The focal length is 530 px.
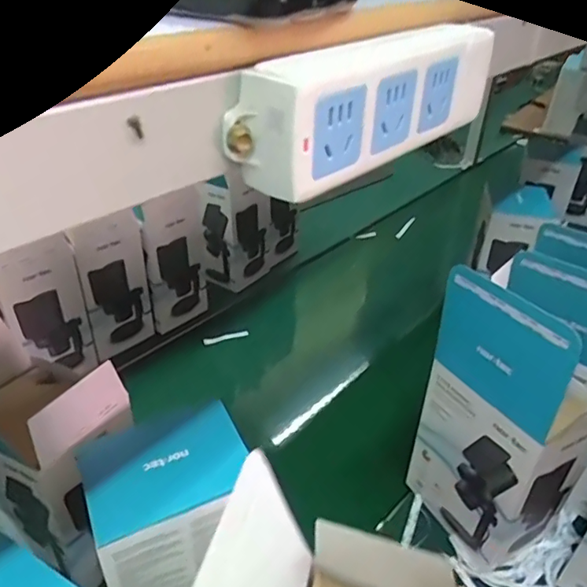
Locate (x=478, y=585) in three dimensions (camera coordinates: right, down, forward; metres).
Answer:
(0.220, 0.347, 0.629)

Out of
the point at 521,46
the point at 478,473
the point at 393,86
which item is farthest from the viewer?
the point at 478,473

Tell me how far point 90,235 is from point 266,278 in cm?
49.0

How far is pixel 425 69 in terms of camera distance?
0.25 metres

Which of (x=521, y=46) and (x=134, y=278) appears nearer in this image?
(x=521, y=46)

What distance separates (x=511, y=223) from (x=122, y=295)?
69.6cm

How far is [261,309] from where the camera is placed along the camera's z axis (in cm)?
127.6

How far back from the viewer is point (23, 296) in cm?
76.3

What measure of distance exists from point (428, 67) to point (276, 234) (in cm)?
90.0

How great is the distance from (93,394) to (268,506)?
0.24m

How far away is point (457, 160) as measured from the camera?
5.337 ft

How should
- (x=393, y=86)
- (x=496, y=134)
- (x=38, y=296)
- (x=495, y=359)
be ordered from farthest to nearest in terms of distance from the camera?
(x=496, y=134) > (x=38, y=296) > (x=495, y=359) > (x=393, y=86)

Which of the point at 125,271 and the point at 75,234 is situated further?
the point at 125,271

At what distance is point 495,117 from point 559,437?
1540mm

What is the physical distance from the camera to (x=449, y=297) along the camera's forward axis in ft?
1.81

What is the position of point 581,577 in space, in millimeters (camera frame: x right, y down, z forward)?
(326, 322, 599)

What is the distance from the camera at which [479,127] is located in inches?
63.41

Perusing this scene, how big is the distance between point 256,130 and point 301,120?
20 mm

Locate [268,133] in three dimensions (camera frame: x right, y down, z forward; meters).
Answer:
(-0.010, -0.063, 0.210)

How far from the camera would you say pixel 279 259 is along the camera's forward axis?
118.9 cm

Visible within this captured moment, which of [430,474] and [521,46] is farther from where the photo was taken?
[430,474]

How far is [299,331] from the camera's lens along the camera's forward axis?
2.30 meters

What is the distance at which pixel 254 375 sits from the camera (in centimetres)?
144.9
